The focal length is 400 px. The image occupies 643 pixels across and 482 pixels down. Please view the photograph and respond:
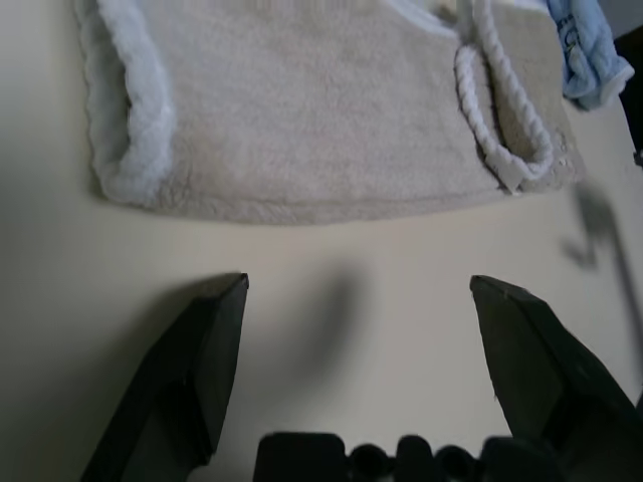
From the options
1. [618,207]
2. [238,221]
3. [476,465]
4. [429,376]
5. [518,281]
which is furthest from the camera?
[618,207]

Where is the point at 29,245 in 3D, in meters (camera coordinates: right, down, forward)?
(-0.072, 0.000, 0.097)

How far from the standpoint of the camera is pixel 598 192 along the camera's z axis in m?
0.453

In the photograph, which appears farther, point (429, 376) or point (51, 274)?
point (429, 376)

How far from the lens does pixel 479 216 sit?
0.830 feet

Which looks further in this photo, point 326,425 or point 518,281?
point 518,281

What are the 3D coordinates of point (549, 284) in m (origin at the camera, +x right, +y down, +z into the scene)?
(0.174, 0.031, 0.303)

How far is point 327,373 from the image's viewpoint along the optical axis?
0.149 m

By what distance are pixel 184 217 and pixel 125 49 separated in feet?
0.162

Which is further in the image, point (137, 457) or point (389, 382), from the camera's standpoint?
point (389, 382)

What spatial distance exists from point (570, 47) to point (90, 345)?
1.697ft

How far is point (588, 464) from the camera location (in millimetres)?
72

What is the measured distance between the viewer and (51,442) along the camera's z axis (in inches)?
3.64

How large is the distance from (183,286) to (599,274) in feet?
1.368

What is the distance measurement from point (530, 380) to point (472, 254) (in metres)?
0.159

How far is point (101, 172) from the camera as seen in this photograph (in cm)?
11.0

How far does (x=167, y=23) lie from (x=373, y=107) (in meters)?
0.092

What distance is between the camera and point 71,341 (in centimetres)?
9.9

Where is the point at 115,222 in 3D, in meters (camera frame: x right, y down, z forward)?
(-0.058, -0.006, 0.111)

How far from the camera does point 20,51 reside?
10.5 cm

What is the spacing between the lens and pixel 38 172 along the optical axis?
0.102 m

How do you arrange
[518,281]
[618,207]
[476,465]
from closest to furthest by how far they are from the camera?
1. [476,465]
2. [518,281]
3. [618,207]

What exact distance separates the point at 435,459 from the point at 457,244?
180 millimetres
